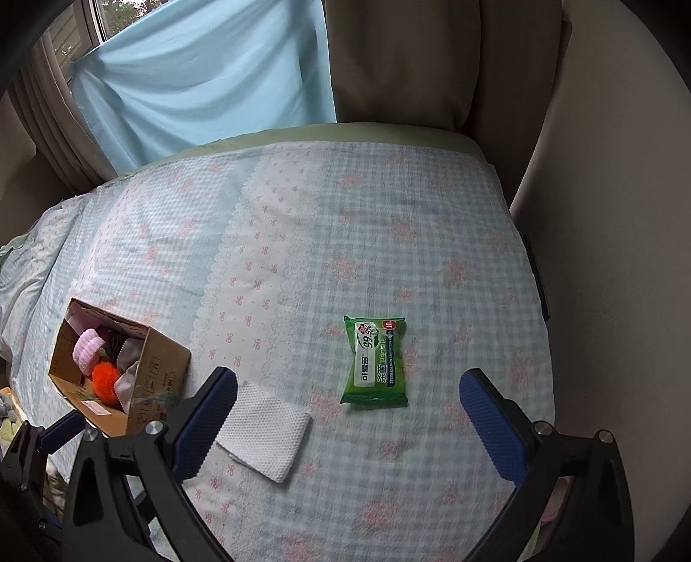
(1) At what distance from the camera does the point at <544, 361> appear?
Solution: about 11.1 in
(2) Next, the distance between the point at <373, 328> and the point at <425, 159>.
Solution: about 15.8 in
(3) Calculate the distance from the point at <274, 229> to the point at <227, 495>.
Solution: about 16.9 in
(4) I'm wondering how far the point at <471, 104> is from the point at <311, 394>.
Solution: about 28.7 in
